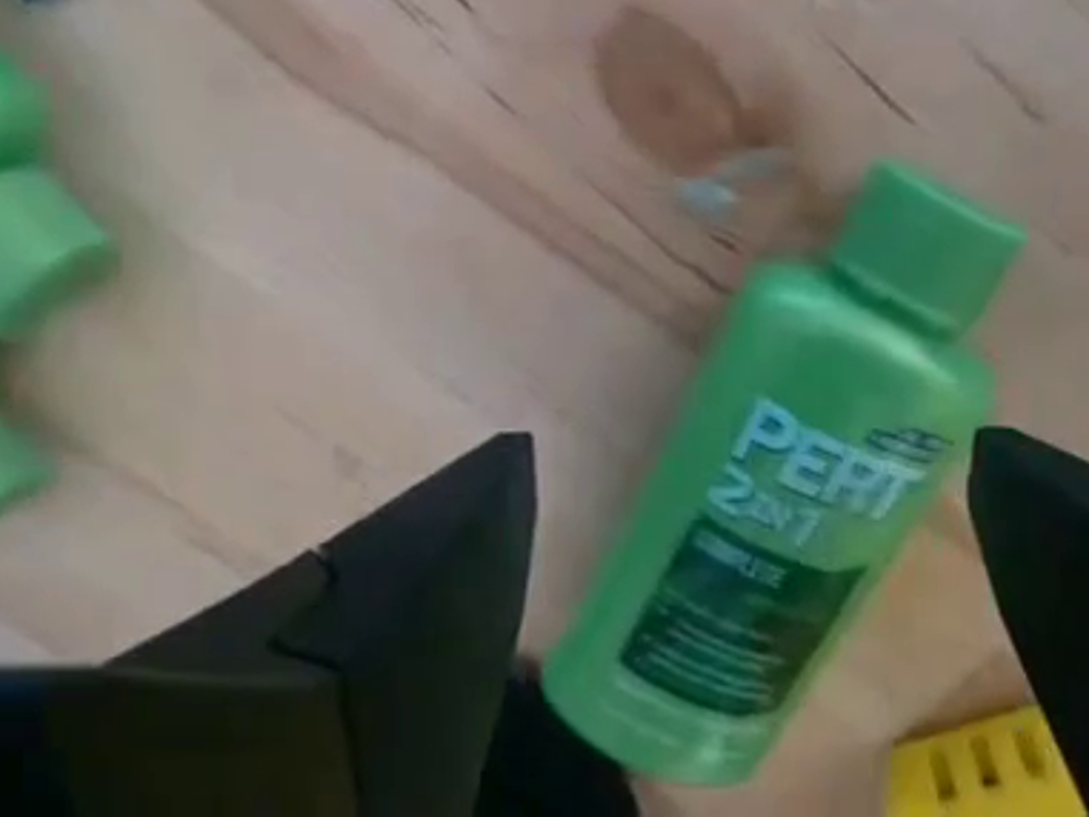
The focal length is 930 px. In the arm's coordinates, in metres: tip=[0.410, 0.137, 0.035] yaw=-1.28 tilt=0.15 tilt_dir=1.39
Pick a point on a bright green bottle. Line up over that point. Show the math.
Bright green bottle: at (838, 412)
Where the gripper would land: (775, 417)
Gap right in the picture ≈ 0.009 m
Gap up in the picture ≈ 0.001 m
Picture right, in the arm's axes = (cos(yaw), sin(yaw)) = (cos(-1.28), sin(-1.28)) = (0.287, -0.958)
Picture up, in the arm's axes = (-sin(yaw), cos(yaw)) = (0.958, 0.287)
Move = gap right × picture right + gap up × picture up = 0.009 × (0.287, -0.958) + 0.001 × (0.958, 0.287) = (0.004, -0.008) m
Goal = tip + move = (0.410, 0.137) + (0.004, -0.008) = (0.414, 0.129) m
Length of the move = √(0.004² + (-0.008)²) = 0.009 m
Lined up before the move (within 0.02 m)? 0.009 < 0.02, so yes
